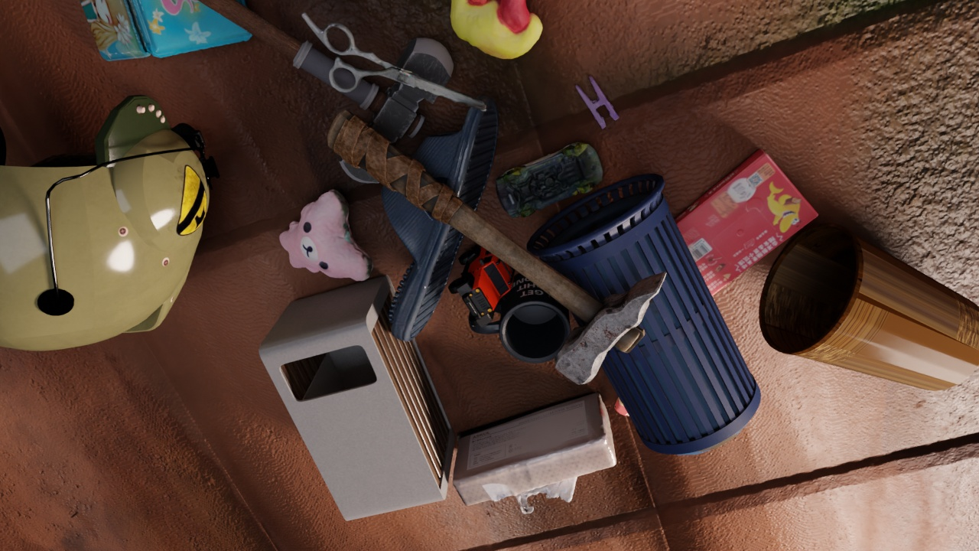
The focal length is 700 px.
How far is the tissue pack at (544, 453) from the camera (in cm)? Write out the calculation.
Opposite edges: (454, 487), (612, 434)
True size across the line of sight ~ 18.8 cm
Size in the image = sqrt((612 - 454)**2 + (487 - 434)**2) = 167 px
Distance from the camera = focal length * true size / size in the image = 700 * 18.8 / 167 = 78.8 cm
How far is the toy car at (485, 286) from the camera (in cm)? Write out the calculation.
Opposite edges: (501, 260), (475, 324)
True size across the line of sight ~ 6.9 cm
Size in the image = sqrt((501 - 475)**2 + (324 - 260)**2) = 69 px
Distance from the camera = focal length * true size / size in the image = 700 * 6.9 / 69 = 70.0 cm
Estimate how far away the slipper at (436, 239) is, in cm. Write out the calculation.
Opposite edges: (489, 101), (394, 336)
True size across the line of sight ~ 24.9 cm
Size in the image = sqrt((489 - 394)**2 + (336 - 101)**2) = 253 px
Distance from the camera = focal length * true size / size in the image = 700 * 24.9 / 253 = 68.9 cm
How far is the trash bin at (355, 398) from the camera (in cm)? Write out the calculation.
Opposite edges: (315, 296), (405, 509)
True size across the line of sight ~ 25.2 cm
Size in the image = sqrt((405 - 315)**2 + (509 - 296)**2) = 231 px
Distance from the camera = focal length * true size / size in the image = 700 * 25.2 / 231 = 76.4 cm
